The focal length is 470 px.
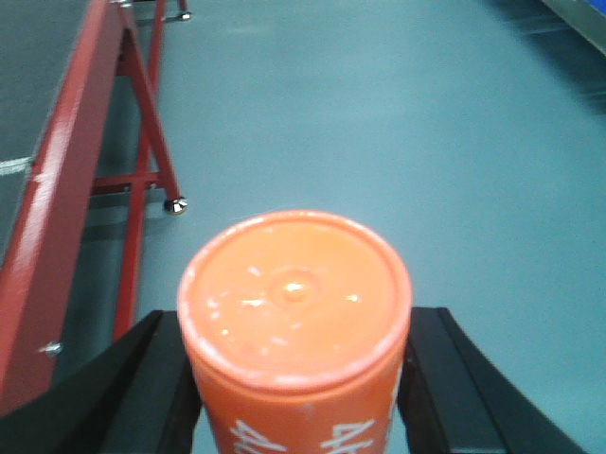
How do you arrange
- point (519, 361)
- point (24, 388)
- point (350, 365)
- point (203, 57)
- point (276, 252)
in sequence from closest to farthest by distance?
point (350, 365), point (276, 252), point (24, 388), point (519, 361), point (203, 57)

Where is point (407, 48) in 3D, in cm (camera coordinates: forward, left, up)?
(215.4, -53.2, 72.0)

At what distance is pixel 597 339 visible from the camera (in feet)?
4.120

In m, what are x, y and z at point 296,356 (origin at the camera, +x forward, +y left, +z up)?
(0.099, -0.001, -0.032)

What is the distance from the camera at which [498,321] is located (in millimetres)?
1288

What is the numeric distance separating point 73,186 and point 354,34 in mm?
1849

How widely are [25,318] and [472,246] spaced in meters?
1.268

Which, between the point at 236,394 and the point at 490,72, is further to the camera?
the point at 490,72

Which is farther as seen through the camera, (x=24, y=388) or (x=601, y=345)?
(x=601, y=345)

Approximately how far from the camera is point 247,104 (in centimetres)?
188.7

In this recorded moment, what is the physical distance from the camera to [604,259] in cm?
141.7

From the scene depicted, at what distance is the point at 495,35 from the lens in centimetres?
222.6

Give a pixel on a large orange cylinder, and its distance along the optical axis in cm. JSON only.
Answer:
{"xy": [295, 311], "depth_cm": 10.9}

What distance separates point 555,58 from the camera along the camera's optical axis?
2.094 m

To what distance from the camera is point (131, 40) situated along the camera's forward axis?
1071 mm

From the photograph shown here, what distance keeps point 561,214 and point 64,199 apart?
1.483 m

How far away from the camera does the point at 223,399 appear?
10.6 cm

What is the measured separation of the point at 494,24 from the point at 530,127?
2.512ft
